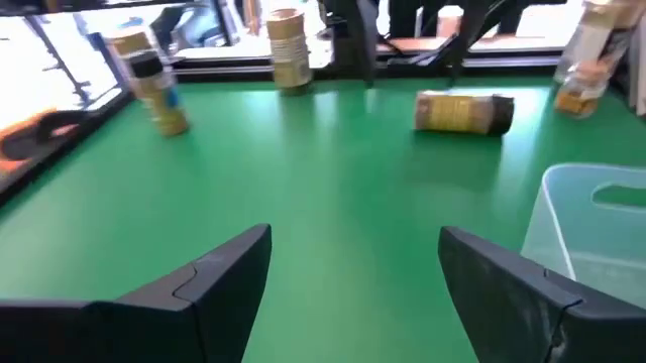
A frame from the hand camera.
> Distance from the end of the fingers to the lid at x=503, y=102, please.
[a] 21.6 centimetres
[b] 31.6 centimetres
b
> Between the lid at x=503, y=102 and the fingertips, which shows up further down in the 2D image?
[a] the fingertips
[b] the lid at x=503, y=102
a
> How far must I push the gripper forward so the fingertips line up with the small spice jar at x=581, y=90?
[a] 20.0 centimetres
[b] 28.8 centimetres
b
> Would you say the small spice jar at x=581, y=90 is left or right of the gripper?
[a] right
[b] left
a
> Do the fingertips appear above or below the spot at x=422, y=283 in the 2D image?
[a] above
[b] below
a
